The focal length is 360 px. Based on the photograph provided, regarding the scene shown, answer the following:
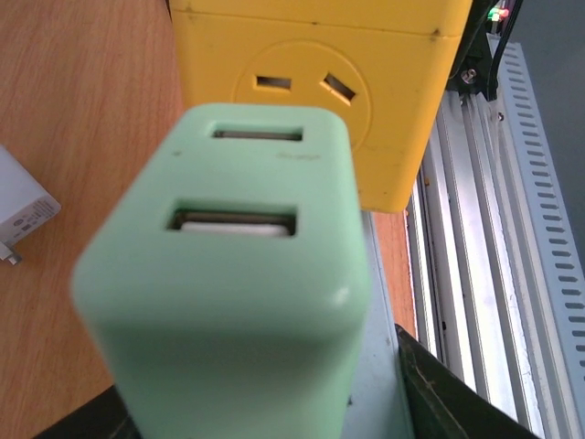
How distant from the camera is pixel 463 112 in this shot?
350 mm

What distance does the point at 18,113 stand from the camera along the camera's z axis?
0.254 m

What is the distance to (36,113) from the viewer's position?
25.6cm

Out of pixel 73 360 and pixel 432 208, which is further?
pixel 432 208

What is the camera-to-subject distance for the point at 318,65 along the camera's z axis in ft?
0.243

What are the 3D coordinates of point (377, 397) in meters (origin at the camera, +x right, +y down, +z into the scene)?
(0.016, 0.033, 0.065)

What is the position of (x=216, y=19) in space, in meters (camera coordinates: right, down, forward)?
(-0.015, -0.040, 0.072)

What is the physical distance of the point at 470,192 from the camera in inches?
12.36

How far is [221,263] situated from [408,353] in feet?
0.187

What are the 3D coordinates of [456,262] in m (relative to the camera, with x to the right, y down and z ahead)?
(0.135, 0.037, 0.288)

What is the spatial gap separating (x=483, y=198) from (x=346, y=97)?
28.4cm

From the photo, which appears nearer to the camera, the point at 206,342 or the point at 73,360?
the point at 206,342

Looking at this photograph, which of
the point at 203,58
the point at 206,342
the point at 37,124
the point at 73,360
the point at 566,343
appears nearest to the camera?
the point at 206,342

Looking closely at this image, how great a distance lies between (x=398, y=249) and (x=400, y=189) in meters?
0.204

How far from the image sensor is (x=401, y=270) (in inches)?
10.84

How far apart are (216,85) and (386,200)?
0.049 metres

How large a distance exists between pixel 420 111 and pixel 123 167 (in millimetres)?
233

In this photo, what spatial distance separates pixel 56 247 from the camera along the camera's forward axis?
229mm

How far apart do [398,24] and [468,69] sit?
336 millimetres

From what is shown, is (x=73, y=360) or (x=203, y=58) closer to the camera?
(x=203, y=58)

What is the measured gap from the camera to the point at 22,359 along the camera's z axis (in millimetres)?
205

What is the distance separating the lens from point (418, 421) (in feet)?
0.206

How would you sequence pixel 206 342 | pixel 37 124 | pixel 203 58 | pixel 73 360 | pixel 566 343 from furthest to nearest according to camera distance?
pixel 566 343 > pixel 37 124 > pixel 73 360 > pixel 203 58 > pixel 206 342
